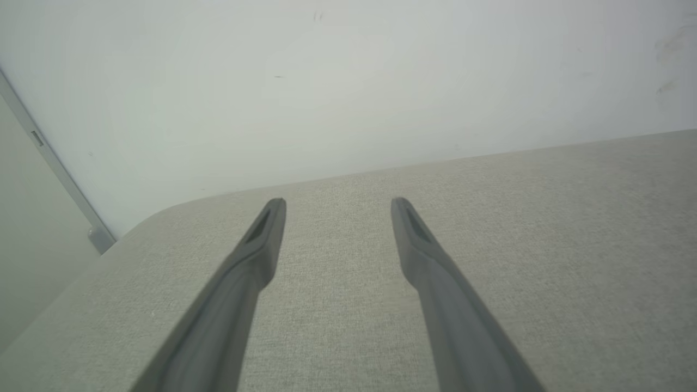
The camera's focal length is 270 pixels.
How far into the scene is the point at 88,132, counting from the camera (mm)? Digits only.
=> 612
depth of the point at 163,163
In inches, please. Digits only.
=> 25.7
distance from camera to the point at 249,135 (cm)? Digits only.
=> 61.7
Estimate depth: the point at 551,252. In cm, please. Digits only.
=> 23.3
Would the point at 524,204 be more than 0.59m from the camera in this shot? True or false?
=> False
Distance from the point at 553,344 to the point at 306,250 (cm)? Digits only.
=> 22.2
